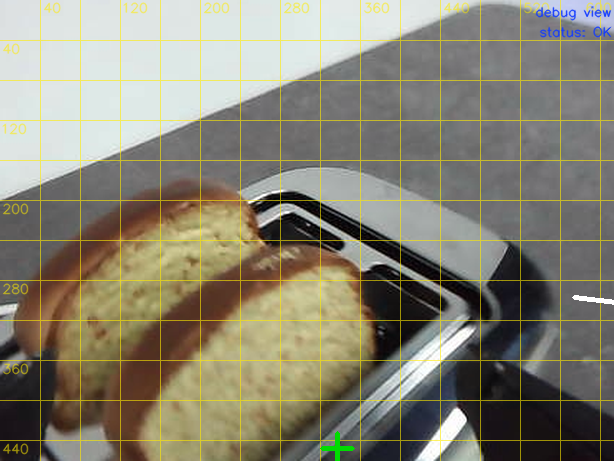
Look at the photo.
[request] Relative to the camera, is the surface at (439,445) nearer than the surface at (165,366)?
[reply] No.
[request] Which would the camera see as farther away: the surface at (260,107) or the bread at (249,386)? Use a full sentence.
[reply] Looking at the surface at (260,107) and the bread at (249,386), the one further back is the surface at (260,107).
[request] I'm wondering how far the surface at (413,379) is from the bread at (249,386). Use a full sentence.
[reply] A straight line from the bread at (249,386) to the surface at (413,379) would be 6.2 cm long.
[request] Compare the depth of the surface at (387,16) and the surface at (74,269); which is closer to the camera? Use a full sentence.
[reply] Of the surface at (387,16) and the surface at (74,269), the one in front from the camera's view is the surface at (74,269).
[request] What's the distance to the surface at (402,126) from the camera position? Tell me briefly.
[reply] The scene depth at the surface at (402,126) is 76.0 cm.
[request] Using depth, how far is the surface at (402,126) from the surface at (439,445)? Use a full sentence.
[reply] The real-world distance between the surface at (402,126) and the surface at (439,445) is approximately 57.8 cm.
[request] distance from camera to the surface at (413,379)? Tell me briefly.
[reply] The surface at (413,379) is at a depth of 23.6 cm.
